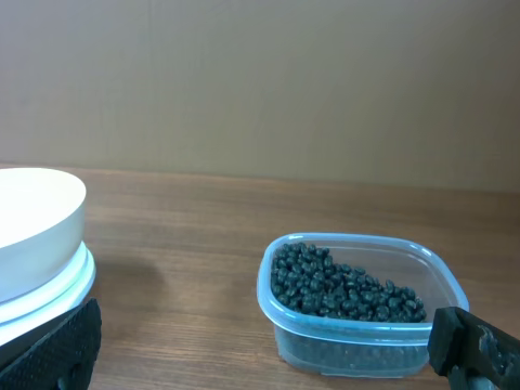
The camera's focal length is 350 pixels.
If I wanted my jaws lined up with the bowl at [7, 212], how far would I slide sideways in centimetres? No need to be exact. Digits only. Positive means right.

-28

What is the remaining forward travel for the fingers to reach the bowl at [7, 212] in centimetres? No need to be exact. Digits only.

26

